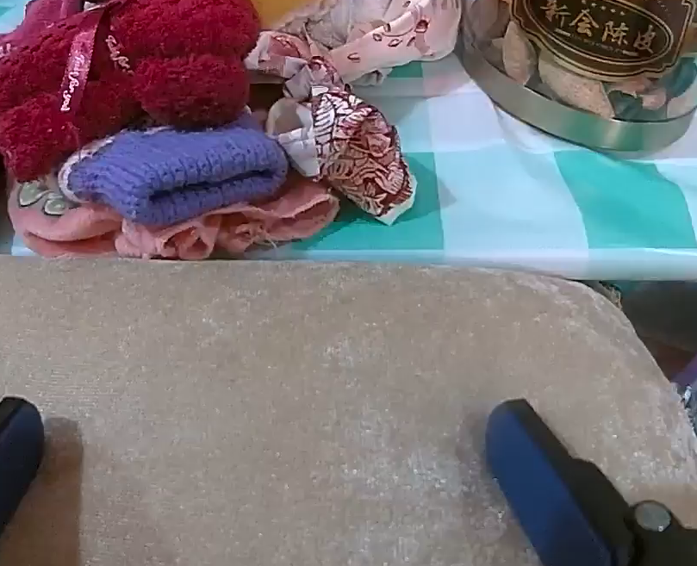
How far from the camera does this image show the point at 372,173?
0.18 meters

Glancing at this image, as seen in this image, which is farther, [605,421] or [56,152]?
[56,152]

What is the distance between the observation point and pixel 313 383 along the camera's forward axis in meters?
0.13

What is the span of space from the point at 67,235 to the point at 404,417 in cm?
14.1

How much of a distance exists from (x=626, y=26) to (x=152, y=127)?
183mm

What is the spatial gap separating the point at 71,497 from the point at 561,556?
3.93 inches

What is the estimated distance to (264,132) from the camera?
18.9 centimetres

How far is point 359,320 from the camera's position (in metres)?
0.14

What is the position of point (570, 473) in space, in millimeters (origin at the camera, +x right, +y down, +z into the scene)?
(42, 35, 87)

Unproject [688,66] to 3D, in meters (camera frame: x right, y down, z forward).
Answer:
(0.148, -0.086, 0.177)

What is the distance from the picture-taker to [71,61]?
6.33 inches

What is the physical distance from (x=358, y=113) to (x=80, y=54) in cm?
10.3

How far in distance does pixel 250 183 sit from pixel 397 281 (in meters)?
0.06

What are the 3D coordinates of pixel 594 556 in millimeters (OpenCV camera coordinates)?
(41, 43, 70)

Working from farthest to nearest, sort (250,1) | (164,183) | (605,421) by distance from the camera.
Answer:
1. (250,1)
2. (164,183)
3. (605,421)

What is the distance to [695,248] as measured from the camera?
18.4 centimetres

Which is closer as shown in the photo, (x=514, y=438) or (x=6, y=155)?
(x=514, y=438)

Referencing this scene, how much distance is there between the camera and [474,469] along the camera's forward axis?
112mm

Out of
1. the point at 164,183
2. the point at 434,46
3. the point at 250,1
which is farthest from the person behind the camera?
the point at 434,46

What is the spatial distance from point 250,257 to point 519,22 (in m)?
0.14

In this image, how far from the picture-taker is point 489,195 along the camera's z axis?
0.667ft

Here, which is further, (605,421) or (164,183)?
(164,183)

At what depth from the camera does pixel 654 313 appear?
0.677 feet
